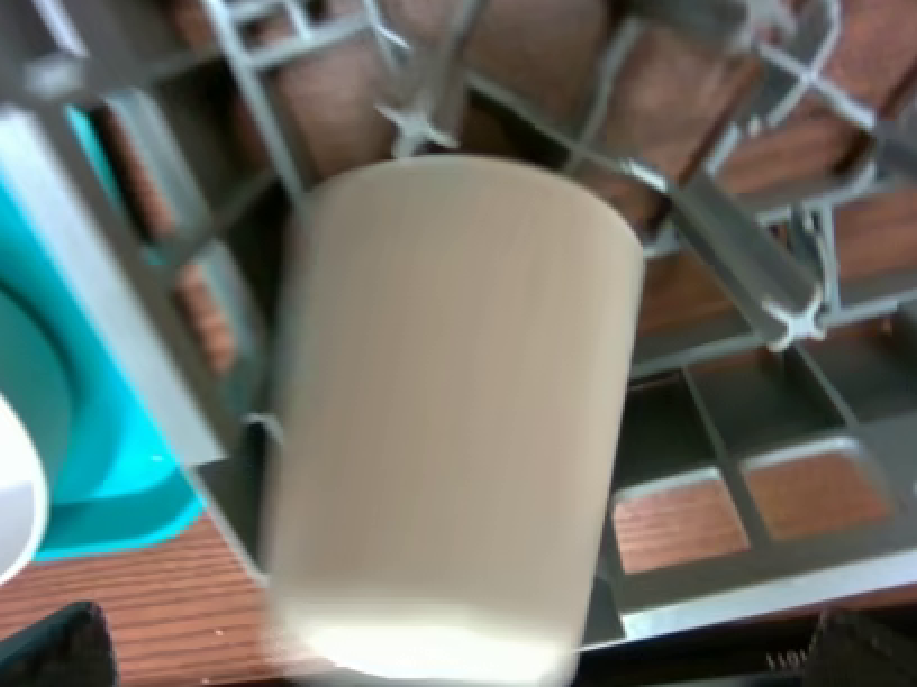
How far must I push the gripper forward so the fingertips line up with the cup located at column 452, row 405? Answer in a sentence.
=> The axial distance from the jaws to the cup located at column 452, row 405 is 3.7 centimeters.
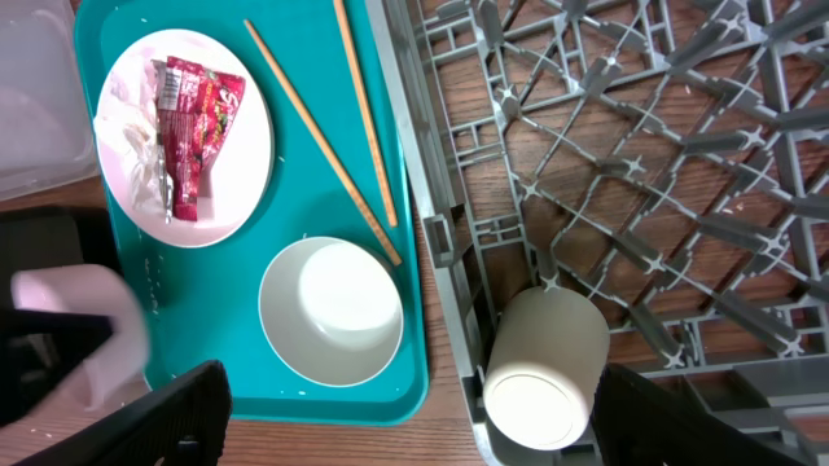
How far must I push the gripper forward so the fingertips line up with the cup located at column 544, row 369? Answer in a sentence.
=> The axial distance from the jaws to the cup located at column 544, row 369 is 9.7 centimeters.
